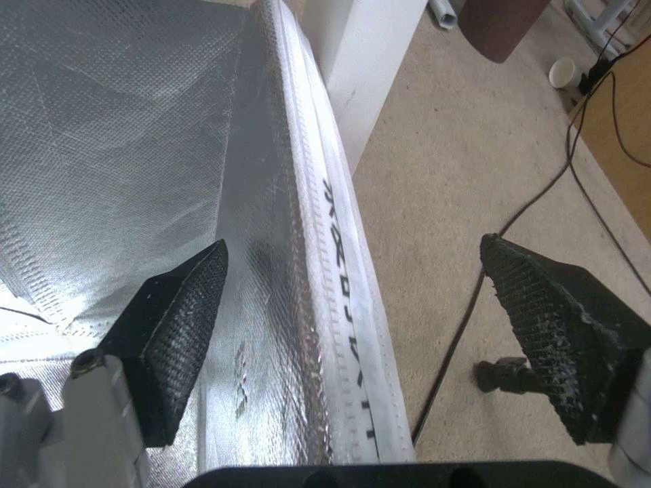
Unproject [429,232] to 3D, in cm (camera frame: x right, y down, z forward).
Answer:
(18.1, -1.9, 57.3)

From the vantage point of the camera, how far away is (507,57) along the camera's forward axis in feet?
3.466

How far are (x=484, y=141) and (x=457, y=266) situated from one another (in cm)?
33.7

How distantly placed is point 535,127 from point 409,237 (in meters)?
0.640

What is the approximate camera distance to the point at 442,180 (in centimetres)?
64.8

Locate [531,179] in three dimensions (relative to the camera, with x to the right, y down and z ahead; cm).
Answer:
(49.7, -12.0, 78.7)

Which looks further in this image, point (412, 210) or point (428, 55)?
point (428, 55)

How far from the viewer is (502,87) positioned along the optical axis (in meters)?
0.951

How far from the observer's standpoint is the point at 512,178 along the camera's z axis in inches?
29.76

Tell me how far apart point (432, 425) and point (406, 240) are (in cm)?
21.7

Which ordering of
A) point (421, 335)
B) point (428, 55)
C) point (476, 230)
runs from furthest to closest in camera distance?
point (428, 55) → point (476, 230) → point (421, 335)

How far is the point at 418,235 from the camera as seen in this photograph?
559mm

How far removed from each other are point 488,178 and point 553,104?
564 mm

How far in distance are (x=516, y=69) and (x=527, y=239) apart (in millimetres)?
597

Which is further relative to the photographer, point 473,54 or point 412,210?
point 473,54

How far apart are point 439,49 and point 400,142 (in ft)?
1.248

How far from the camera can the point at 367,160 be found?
23.50 inches

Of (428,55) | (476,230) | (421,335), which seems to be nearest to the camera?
(421,335)

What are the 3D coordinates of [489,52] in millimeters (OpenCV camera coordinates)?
(505, -446, 1002)

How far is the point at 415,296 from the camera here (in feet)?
1.650

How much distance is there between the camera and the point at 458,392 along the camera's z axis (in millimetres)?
460

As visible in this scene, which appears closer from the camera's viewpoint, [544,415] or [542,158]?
[544,415]

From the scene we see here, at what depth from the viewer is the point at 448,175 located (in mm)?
665
